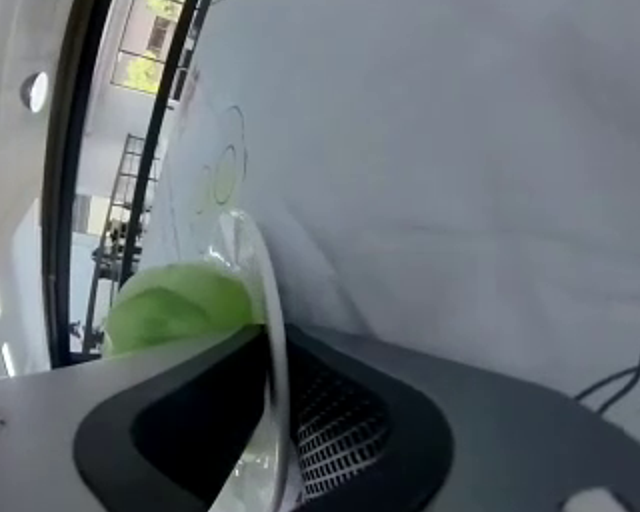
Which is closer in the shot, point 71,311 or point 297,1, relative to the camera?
point 297,1

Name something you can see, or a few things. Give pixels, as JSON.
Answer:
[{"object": "vegetable", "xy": [175, 305]}]

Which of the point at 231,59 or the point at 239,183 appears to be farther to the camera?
the point at 231,59

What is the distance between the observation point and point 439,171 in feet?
0.265

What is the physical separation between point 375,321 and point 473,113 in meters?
0.067

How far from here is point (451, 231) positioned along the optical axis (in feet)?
0.257

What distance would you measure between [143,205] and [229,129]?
0.576 meters

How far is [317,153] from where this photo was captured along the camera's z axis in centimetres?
12.8

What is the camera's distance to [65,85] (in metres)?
0.420

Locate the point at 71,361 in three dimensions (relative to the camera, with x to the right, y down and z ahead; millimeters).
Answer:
(-835, 422, 877)

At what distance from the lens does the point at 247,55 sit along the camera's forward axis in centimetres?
21.5

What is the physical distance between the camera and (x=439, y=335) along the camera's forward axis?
0.080 metres

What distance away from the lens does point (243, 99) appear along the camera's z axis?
21.2 centimetres

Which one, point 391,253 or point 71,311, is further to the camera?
point 71,311

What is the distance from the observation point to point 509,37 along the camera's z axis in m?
0.060

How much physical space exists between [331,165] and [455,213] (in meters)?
0.059

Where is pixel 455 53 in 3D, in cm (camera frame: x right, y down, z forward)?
(4.2, -5.6, 7.3)

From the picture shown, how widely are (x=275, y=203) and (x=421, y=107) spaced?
0.092 metres
